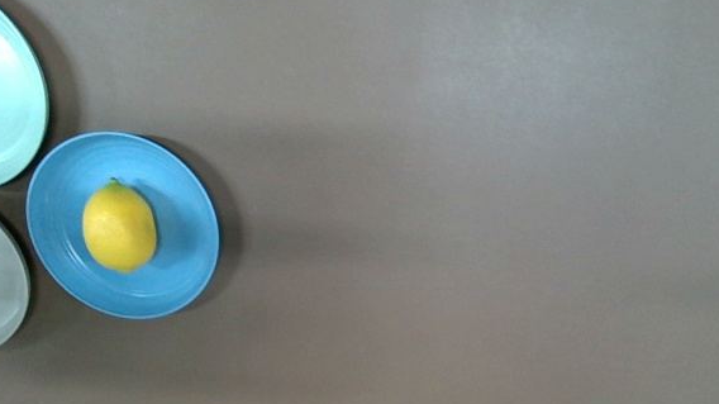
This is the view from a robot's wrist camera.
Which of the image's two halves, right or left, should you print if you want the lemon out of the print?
Right
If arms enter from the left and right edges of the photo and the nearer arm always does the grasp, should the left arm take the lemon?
Yes
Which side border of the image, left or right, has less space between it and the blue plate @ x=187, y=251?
Left
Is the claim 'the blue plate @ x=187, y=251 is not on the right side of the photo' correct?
Yes
